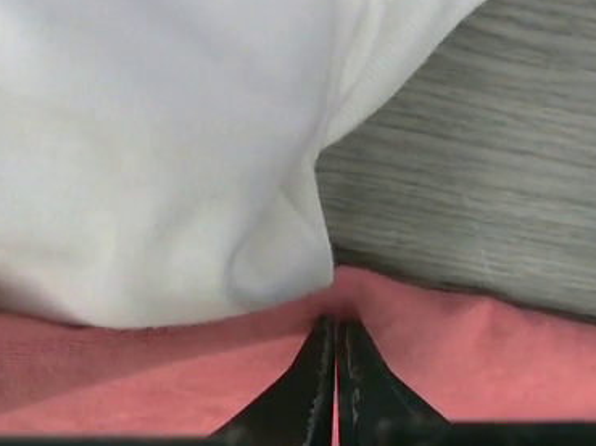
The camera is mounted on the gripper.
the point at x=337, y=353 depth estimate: 124 mm
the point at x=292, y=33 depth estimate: 90 mm
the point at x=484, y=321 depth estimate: 142 mm
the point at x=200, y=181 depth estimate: 92 mm
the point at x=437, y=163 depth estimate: 132 mm
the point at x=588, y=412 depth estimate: 152 mm
